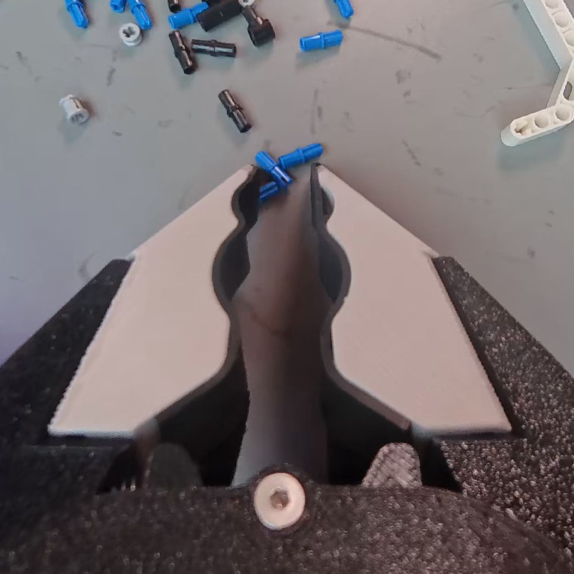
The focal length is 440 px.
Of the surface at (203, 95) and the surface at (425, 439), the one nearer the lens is the surface at (425, 439).
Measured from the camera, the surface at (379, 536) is 2.1 inches away.
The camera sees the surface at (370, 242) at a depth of 4.0 inches.
